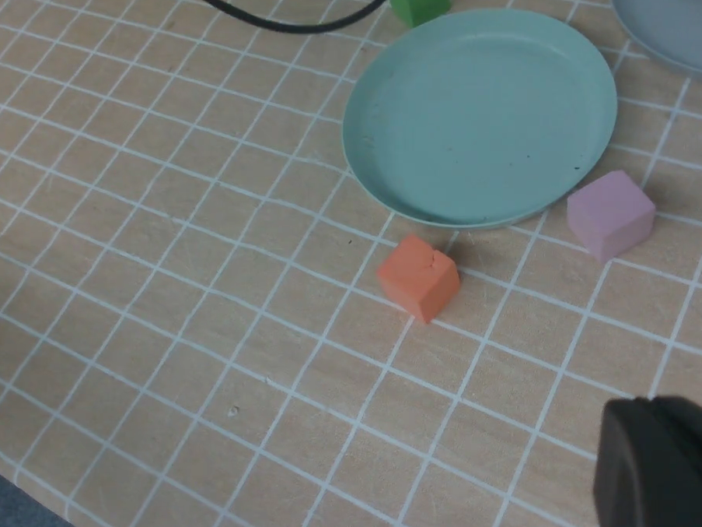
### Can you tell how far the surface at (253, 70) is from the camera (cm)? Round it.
59 centimetres

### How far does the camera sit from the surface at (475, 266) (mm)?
454 millimetres

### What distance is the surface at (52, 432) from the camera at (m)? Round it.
0.48 metres

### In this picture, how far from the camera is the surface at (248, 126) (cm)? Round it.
56 centimetres

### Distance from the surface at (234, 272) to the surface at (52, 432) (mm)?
161 millimetres

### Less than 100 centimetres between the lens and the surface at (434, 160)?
yes

